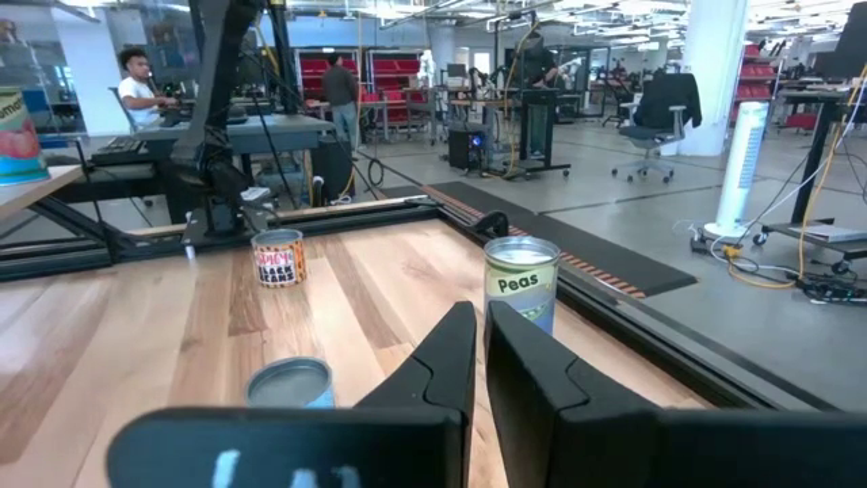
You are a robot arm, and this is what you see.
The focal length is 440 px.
1. Hey, is the grey-topped can within 20 cm of your fingertips right now? Answer yes or no.
no
